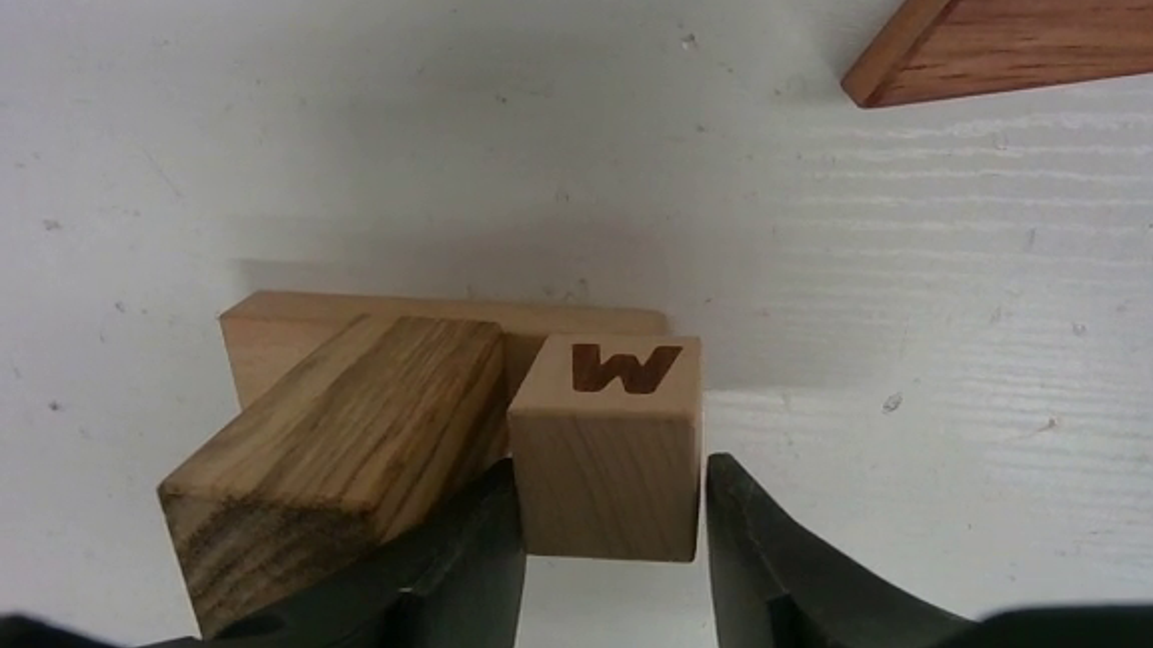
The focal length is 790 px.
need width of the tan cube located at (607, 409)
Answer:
3.0 cm.
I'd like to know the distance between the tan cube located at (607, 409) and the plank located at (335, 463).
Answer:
4.1 cm.
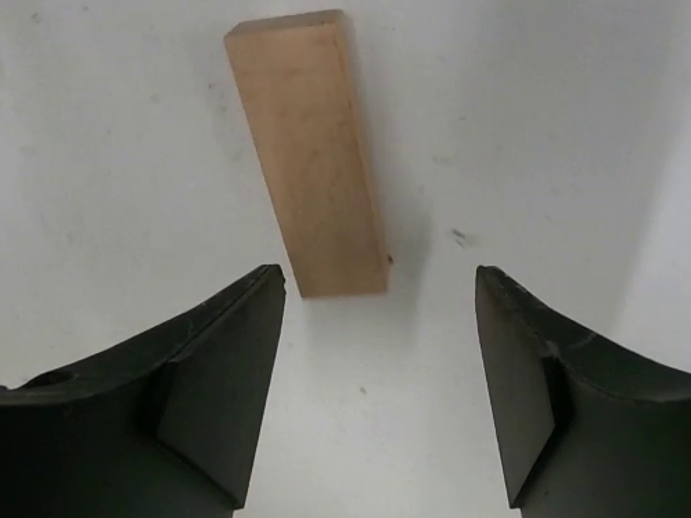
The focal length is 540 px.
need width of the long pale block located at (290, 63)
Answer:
3.0 cm.
